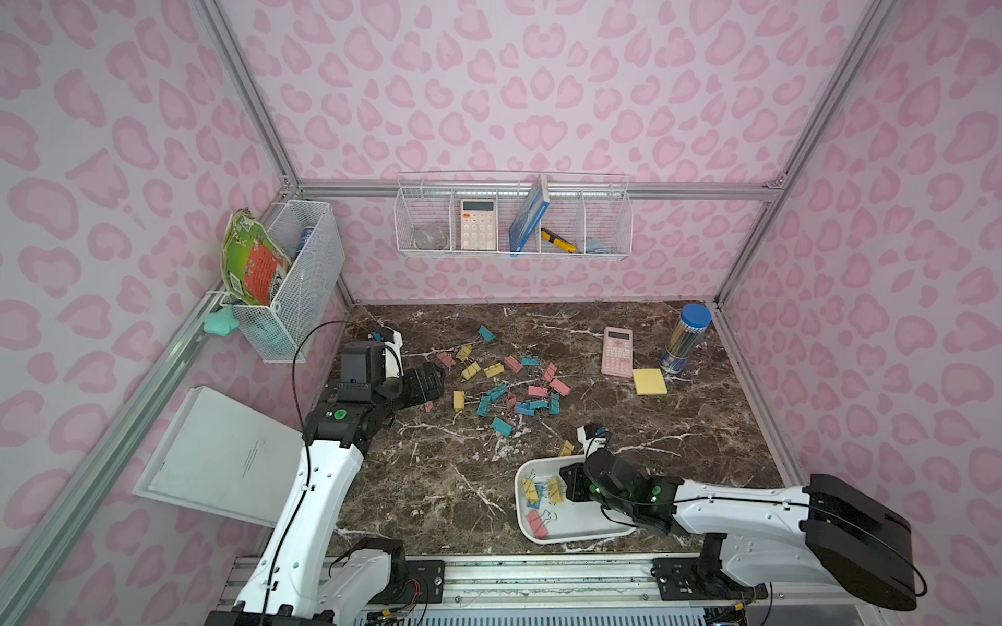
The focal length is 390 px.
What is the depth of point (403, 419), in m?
0.979
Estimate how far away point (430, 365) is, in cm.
68.7
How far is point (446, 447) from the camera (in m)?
0.927
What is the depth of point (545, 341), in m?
1.136
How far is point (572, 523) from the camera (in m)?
0.817
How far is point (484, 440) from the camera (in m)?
0.937
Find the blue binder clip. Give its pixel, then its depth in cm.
(539, 488), 84.3 cm
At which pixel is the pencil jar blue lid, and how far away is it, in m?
(694, 319), 0.913 m
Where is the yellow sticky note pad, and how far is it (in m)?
(647, 382), 1.035 m
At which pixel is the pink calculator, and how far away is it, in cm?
(617, 352), 108.2 cm
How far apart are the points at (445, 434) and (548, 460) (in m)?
0.266
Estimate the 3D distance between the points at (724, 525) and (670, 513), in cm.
7.1
